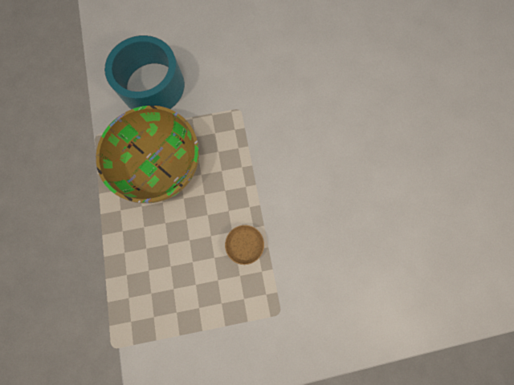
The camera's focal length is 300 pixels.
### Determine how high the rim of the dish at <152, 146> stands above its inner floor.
~37 millimeters

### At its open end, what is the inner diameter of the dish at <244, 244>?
~48 millimeters

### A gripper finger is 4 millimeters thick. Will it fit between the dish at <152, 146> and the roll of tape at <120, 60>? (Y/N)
Y

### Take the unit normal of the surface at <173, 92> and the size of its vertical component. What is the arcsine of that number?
~0 degrees

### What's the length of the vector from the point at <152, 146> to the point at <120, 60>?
~126 millimeters

